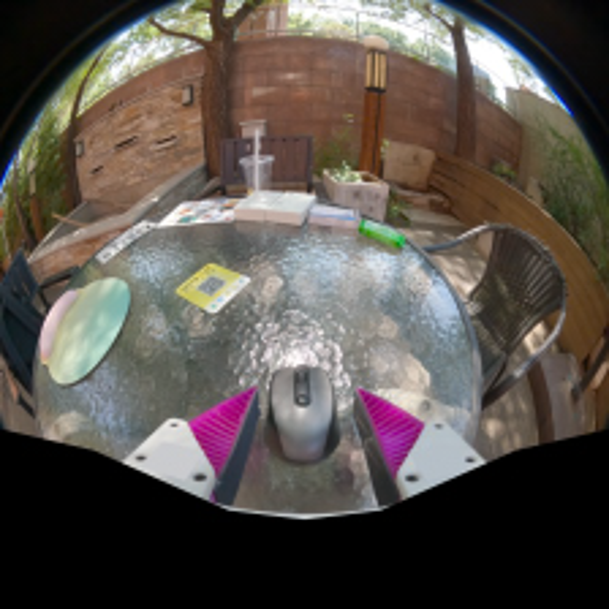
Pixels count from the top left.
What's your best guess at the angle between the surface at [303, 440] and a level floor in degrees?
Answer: 37
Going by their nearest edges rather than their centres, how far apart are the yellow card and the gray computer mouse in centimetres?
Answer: 13.8
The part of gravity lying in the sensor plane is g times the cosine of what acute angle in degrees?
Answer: 45
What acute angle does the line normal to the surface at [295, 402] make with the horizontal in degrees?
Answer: 77
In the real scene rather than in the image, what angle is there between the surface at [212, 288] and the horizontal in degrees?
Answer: 2
